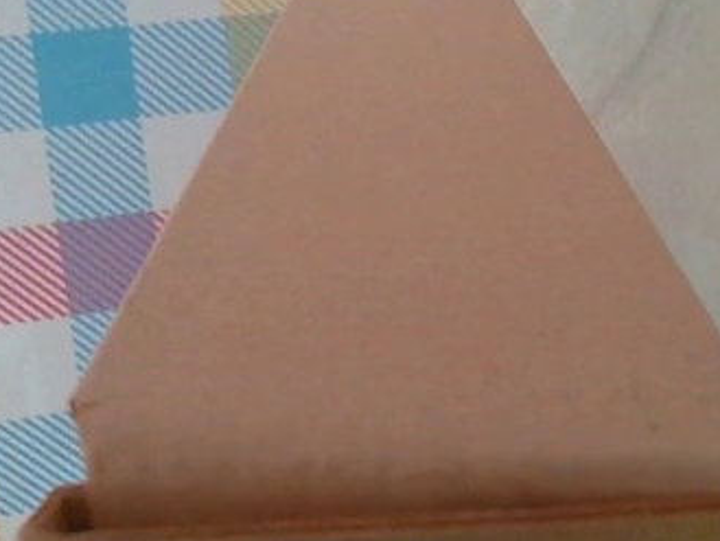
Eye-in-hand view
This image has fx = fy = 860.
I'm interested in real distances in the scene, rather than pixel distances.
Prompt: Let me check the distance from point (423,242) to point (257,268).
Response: 1.4cm

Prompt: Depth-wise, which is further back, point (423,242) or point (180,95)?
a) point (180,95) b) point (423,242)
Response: a

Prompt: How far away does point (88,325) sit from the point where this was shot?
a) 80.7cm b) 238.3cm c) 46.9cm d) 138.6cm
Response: a

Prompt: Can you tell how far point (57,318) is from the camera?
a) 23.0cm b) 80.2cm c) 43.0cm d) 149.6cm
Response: b

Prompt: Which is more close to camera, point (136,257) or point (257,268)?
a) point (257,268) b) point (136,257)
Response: a

